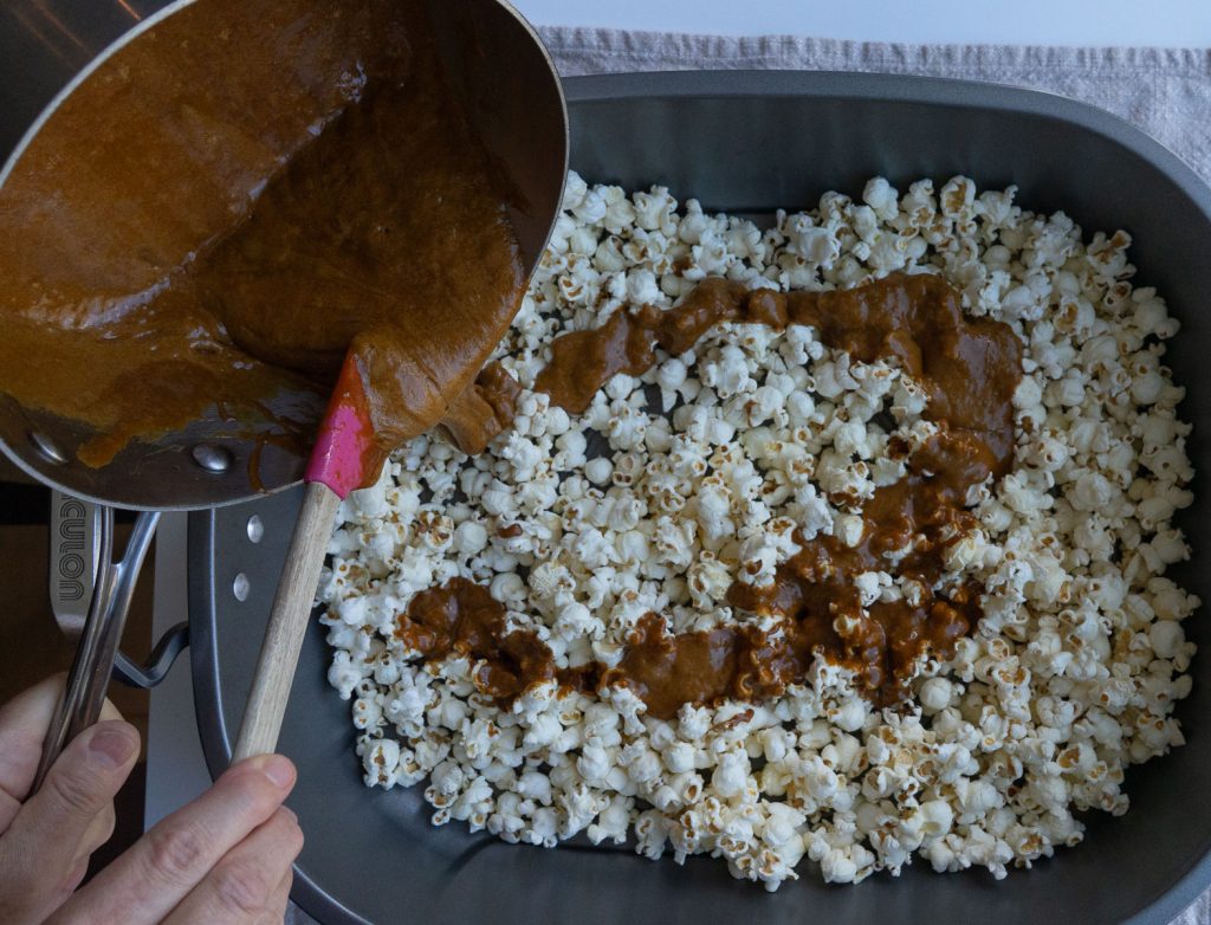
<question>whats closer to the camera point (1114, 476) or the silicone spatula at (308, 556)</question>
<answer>silicone spatula at (308, 556)</answer>
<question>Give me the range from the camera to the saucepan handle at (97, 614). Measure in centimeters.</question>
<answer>60.2</answer>
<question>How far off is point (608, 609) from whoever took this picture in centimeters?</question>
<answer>68.9</answer>
